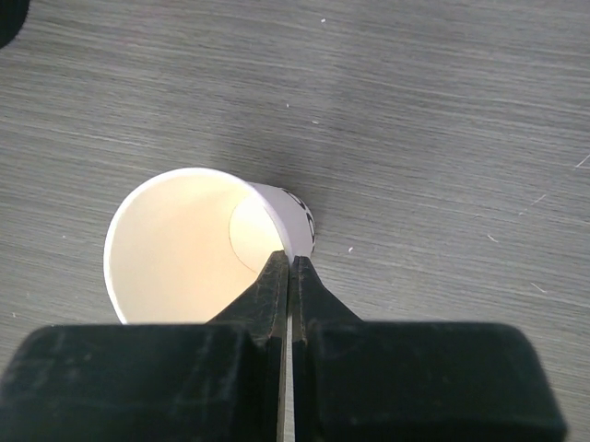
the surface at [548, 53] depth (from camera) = 22 cm
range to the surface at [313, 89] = 24 cm
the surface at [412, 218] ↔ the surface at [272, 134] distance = 11 cm
